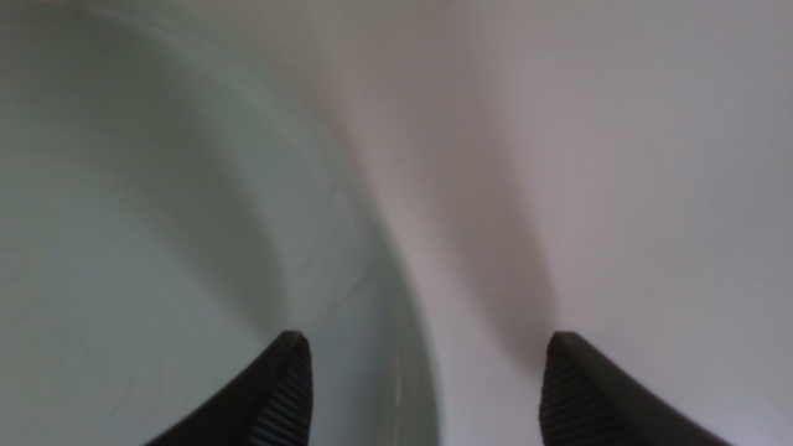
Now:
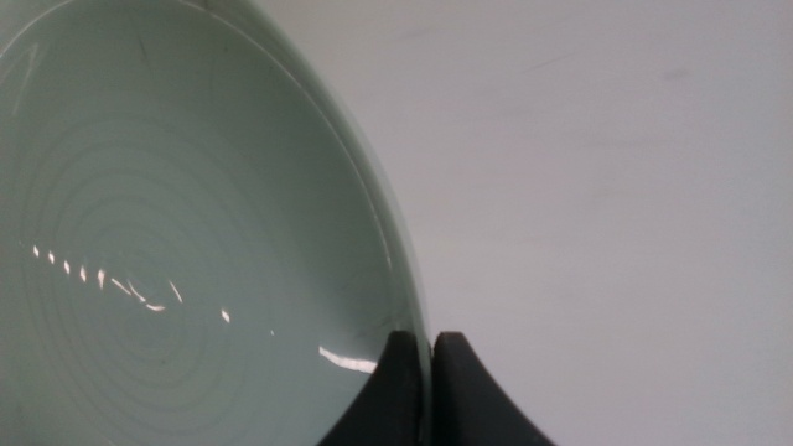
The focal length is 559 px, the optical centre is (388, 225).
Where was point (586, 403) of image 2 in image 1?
out of view
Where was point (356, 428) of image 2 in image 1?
on the gripper
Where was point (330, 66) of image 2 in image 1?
out of view
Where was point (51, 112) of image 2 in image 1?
out of view
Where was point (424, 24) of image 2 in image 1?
out of view
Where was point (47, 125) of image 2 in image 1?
out of view
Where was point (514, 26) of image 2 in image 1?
out of view
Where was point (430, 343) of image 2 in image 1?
on the gripper
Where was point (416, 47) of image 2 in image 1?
out of view
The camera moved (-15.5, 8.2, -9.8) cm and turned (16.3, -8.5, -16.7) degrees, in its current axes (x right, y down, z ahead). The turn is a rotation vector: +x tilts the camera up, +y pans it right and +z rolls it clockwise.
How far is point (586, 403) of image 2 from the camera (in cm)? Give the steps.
Match in image 1: out of view, so can't triangulate
Depth by eye ≈ 23.1 cm
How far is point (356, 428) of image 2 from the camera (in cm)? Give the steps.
Match in image 1: it moves with the camera, so can't triangulate
Depth by eye ≈ 7.9 cm
